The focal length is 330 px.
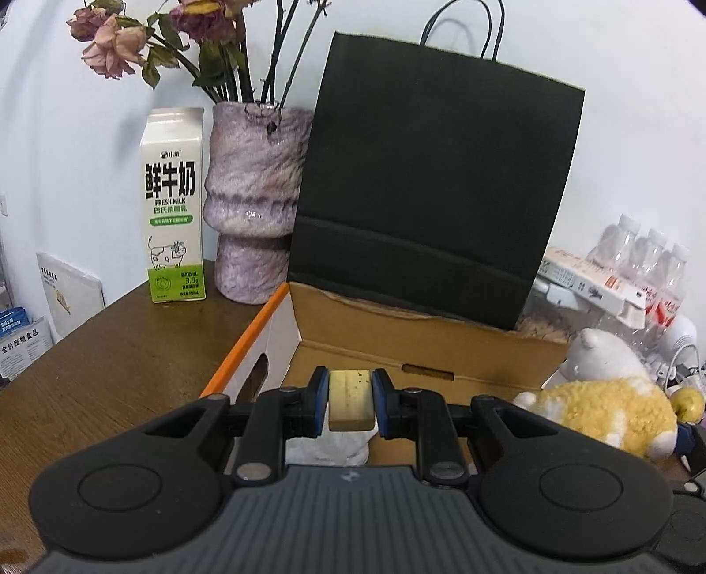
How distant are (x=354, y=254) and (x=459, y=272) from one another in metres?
0.108

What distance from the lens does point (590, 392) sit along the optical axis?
128 mm

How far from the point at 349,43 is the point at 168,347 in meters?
0.360

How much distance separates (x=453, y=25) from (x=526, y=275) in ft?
1.056

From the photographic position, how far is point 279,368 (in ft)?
0.949

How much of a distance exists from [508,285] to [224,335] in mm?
307

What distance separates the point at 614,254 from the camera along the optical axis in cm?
33.4

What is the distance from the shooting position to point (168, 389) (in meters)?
0.259

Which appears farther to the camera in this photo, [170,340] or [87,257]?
[87,257]

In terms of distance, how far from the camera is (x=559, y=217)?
0.367m

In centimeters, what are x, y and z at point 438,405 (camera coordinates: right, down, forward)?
(2.6, 3.3, 9.1)

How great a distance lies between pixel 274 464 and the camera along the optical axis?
2.41 inches

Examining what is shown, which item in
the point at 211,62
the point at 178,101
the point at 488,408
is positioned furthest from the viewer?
the point at 178,101

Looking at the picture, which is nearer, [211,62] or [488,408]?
[488,408]

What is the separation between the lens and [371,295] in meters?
0.351

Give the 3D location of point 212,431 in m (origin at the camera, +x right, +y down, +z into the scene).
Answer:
(-0.035, 0.035, 0.074)

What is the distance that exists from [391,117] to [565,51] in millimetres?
279

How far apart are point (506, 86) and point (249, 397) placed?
34.4 centimetres

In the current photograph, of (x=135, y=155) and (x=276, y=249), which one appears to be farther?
(x=135, y=155)

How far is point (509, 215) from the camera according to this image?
0.279 meters

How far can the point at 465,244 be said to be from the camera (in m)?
0.305

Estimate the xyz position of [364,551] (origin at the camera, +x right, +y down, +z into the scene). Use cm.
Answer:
(0.2, 3.9, 3.9)

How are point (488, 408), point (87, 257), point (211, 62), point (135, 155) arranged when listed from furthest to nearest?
point (87, 257), point (135, 155), point (211, 62), point (488, 408)
